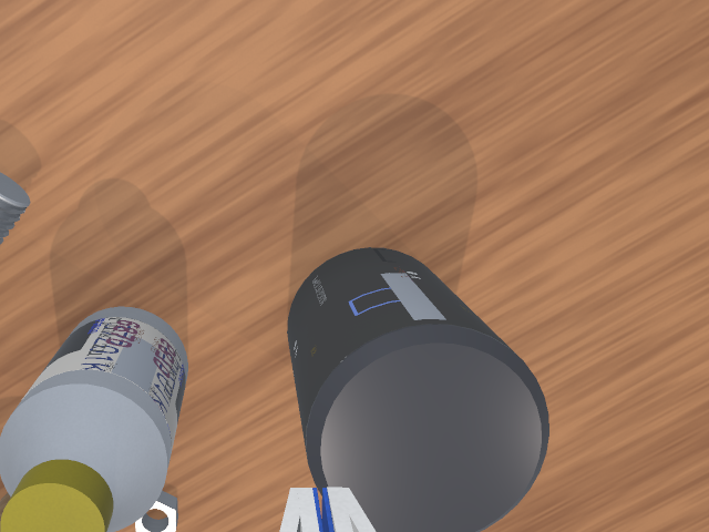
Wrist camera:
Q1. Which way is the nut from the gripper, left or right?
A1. left

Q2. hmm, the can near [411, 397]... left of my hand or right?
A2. right

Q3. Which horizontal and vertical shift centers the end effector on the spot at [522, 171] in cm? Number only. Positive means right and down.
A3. [10.4, -3.6]

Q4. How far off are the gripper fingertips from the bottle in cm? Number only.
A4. 11.8

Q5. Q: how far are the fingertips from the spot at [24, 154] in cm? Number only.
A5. 22.5

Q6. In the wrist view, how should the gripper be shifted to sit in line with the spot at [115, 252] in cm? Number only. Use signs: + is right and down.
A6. [-7.2, -0.1]

